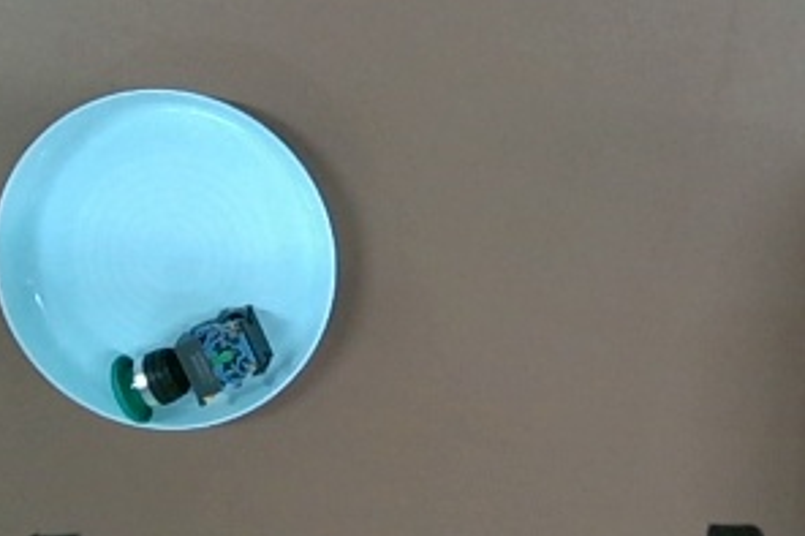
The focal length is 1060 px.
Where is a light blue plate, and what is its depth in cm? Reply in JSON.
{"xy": [153, 213], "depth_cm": 57.2}
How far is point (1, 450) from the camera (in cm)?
59.7
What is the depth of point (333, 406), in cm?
58.3
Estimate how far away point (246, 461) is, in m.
0.590
